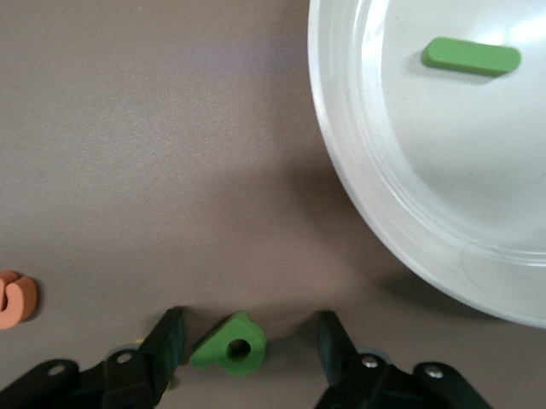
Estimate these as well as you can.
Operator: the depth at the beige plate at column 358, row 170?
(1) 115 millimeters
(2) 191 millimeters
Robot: (1)
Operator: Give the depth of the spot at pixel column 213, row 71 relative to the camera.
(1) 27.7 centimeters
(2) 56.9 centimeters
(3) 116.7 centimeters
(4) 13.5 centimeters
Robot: (4)
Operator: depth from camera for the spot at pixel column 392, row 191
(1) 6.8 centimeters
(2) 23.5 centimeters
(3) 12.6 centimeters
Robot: (3)
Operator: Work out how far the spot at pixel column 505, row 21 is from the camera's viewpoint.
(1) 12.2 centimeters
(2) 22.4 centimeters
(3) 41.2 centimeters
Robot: (1)
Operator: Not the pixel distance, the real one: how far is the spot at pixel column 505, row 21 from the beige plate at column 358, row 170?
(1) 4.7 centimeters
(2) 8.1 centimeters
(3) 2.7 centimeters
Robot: (2)
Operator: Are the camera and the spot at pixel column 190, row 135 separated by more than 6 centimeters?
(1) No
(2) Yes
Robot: (2)
